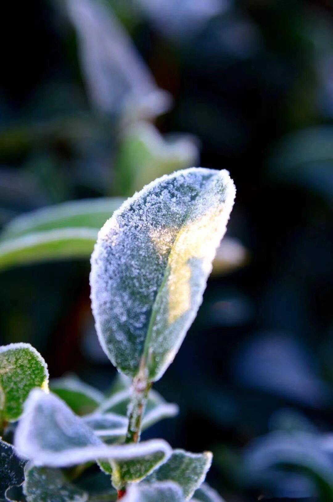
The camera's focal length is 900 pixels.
How far should the jaws open to grab the plant stem at (136, 413)?
About 0.3 cm.

If I'm looking through this camera, how far away is the plant stem at (136, 413)?
Depth: 17.9 cm.

